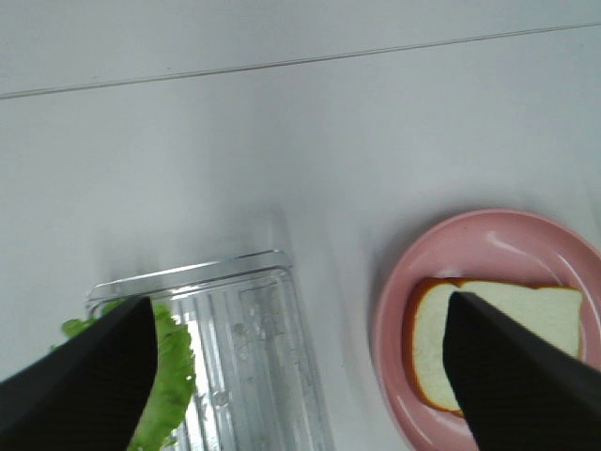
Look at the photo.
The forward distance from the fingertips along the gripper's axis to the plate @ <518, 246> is 234 millimetres.
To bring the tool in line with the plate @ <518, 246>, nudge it right.
